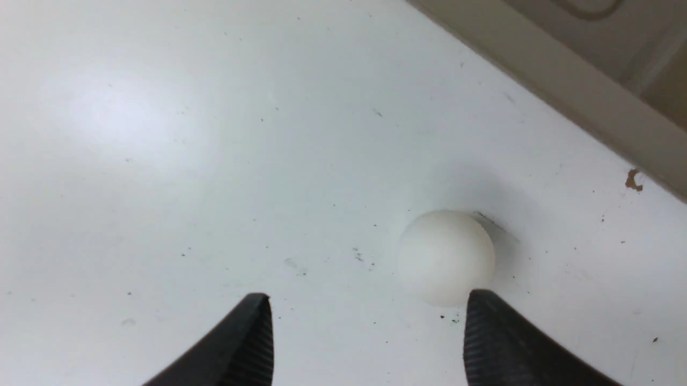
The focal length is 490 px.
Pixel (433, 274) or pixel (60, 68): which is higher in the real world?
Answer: It's pixel (433, 274).
